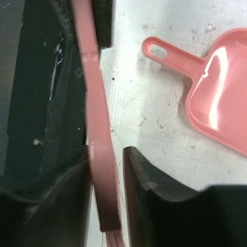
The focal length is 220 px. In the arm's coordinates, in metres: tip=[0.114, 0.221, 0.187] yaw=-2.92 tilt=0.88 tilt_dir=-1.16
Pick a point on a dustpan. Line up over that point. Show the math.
Dustpan: pixel (245, 92)
Where the gripper would land: (136, 134)
Gap right in the image ~ 0.145 m
Gap up in the image ~ 0.058 m
Image right, in the arm's axes = (cos(yaw), sin(yaw)) = (cos(-2.92), sin(-2.92)) = (-0.976, -0.220)
Image up, in the arm's axes = (-sin(yaw), cos(yaw)) = (0.220, -0.976)
Move = gap right * image right + gap up * image up = 0.145 * (-0.976, -0.220) + 0.058 * (0.220, -0.976) = (-0.129, -0.089) m
New position = tip + move = (0.114, 0.221) + (-0.129, -0.089) = (-0.015, 0.132) m
Length of the move = sqrt((-0.129)**2 + (-0.089)**2) = 0.157 m
Lined up before the move (within 0.02 m)? 0.157 >= 0.02, so no
